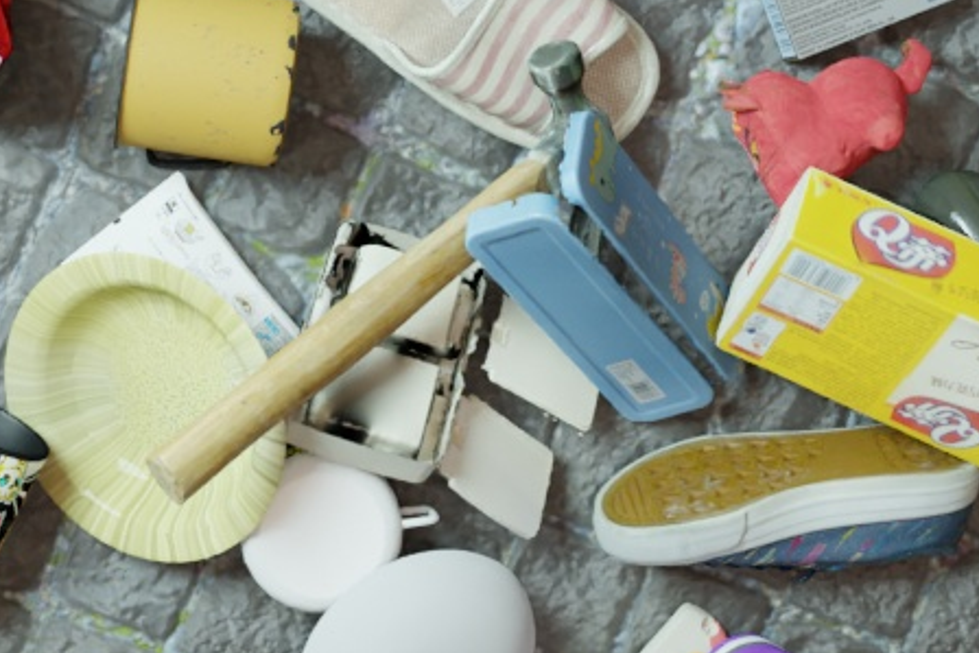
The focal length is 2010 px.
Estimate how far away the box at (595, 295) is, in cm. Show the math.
Edges: (514, 198), (708, 405)
True size parallel to the image plane ≈ 16.1 cm
Size in pixels = √((708 - 514)² + (405 - 198)²) = 284 px
Distance from the camera = focal length × true size / size in pixels = 2010 × 16.1 / 284 = 113.9 cm
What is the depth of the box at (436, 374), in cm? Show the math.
Edges: (307, 308), (594, 420)
True size parallel to the image plane ≈ 17.8 cm
Size in pixels = √((594 - 307)² + (420 - 308)²) = 308 px
Distance from the camera = focal length × true size / size in pixels = 2010 × 17.8 / 308 = 116.2 cm
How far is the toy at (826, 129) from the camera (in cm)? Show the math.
Edges: (735, 134), (933, 58)
True size parallel to the image plane ≈ 12.3 cm
Size in pixels = √((933 - 735)² + (134 - 58)²) = 212 px
Distance from the camera = focal length × true size / size in pixels = 2010 × 12.3 / 212 = 116.6 cm
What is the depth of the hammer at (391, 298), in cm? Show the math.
Edges: (583, 68), (176, 499)
True size parallel to the image plane ≈ 32.4 cm
Size in pixels = √((583 - 176)² + (499 - 68)²) = 593 px
Distance from the camera = focal length × true size / size in pixels = 2010 × 32.4 / 593 = 109.8 cm
